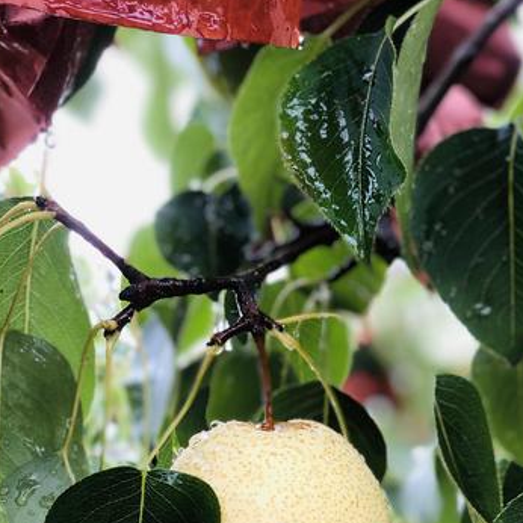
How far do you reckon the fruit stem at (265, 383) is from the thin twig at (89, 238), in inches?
2.9
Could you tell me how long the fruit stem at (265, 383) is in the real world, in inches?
1.3
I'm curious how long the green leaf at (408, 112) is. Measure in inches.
3.6
